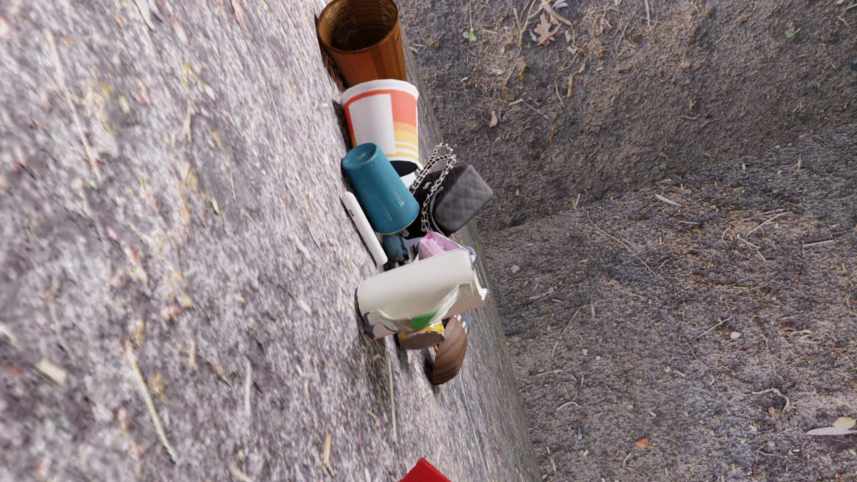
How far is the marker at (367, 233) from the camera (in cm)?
84.2
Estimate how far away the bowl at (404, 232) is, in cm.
110.4
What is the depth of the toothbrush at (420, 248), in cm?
106.4
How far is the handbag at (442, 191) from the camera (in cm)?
97.3
